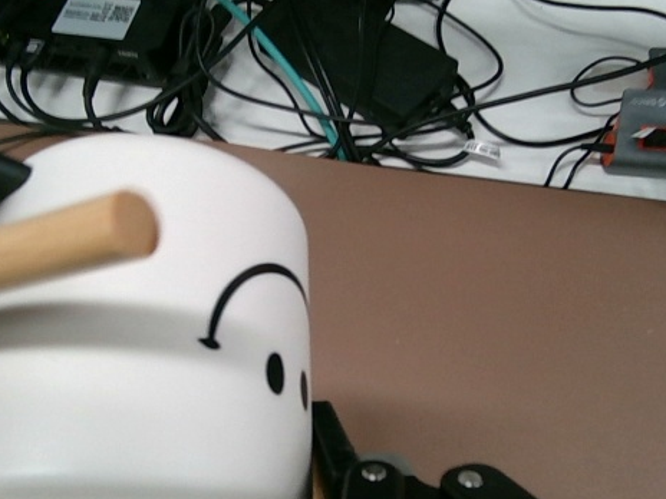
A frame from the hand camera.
**Question:** farther from camera: pixel (43, 469) or pixel (554, 45)? Answer in a sentence.
**Answer:** Pixel (554, 45) is farther.

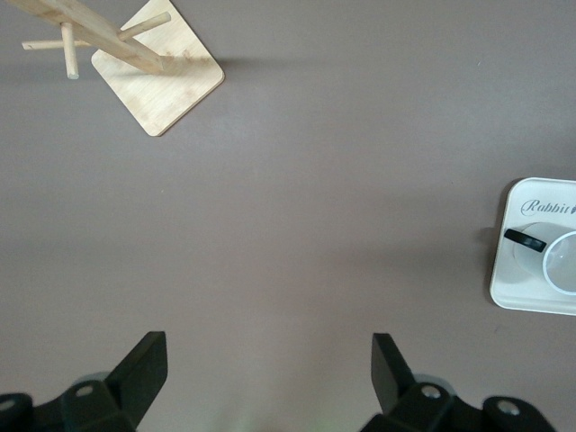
**Question:** farther from camera: pixel (437, 49) or pixel (126, 410)? Answer in a sentence.
**Answer:** Pixel (437, 49) is farther.

